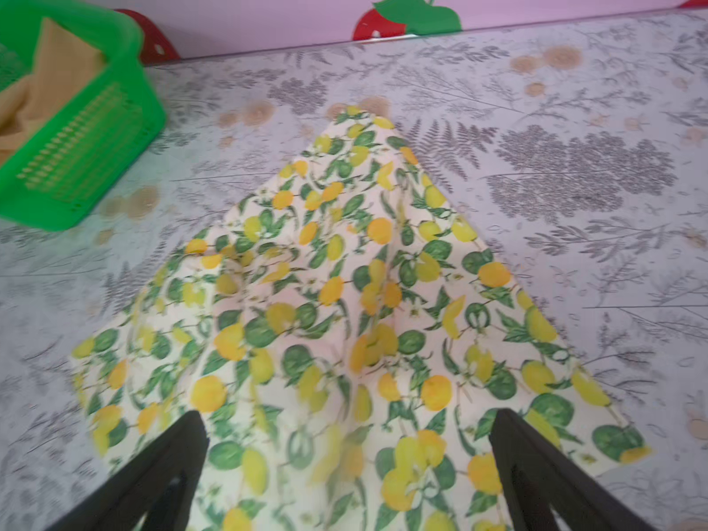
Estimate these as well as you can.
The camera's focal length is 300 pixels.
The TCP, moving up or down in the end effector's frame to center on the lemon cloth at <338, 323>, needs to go 0.05 meters down.
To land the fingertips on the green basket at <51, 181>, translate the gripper 0.31 meters left, 0.02 meters up and 0.25 meters forward.
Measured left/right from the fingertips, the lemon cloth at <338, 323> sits 0.01 meters left.
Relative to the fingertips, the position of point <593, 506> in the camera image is lower.
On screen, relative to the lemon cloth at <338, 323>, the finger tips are lower.
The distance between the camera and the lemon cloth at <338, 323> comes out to 0.22 meters.
